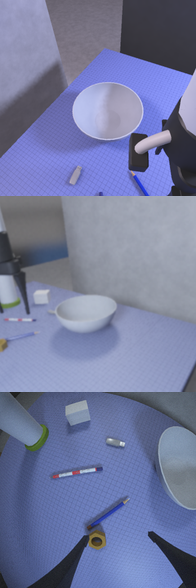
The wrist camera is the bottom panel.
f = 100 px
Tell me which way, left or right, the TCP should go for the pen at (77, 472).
left
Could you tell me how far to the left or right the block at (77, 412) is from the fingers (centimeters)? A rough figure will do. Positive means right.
-9
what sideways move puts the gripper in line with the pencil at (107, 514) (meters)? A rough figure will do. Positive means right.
-0.02
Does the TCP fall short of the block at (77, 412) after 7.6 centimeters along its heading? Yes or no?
No
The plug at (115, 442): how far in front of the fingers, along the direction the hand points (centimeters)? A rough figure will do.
9
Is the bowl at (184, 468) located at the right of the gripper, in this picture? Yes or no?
Yes
